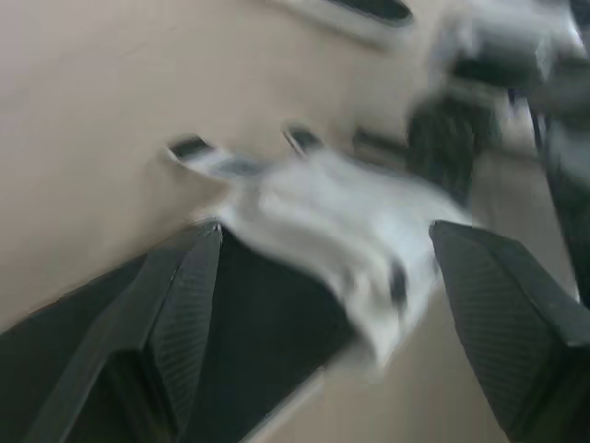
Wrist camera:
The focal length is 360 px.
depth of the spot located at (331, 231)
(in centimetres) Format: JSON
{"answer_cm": 13.2}
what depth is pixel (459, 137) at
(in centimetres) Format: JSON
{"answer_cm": 21.7}
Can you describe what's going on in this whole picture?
This is a blurry close-up looking past two dark fingers at a beige surface. A pale, crumpled-looking item with dark tips lies in the middle, next to a large dark area on the left. More dark and pale items are out of focus toward the upper right.
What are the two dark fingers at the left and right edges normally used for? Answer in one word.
Grasping
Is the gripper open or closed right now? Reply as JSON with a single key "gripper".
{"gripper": "open"}
